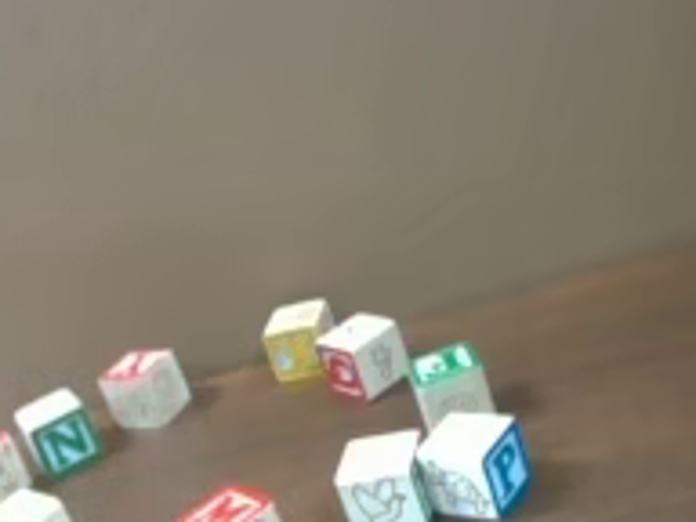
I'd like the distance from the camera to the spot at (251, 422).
Maybe 58.2 centimeters.

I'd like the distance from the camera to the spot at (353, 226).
Maybe 62.7 centimeters.

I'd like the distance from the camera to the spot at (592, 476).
Maybe 44.6 centimeters.

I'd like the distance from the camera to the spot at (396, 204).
Maybe 62.2 centimeters.

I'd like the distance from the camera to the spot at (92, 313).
Maybe 64.6 centimeters.

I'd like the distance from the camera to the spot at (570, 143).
Maybe 60.8 centimeters.

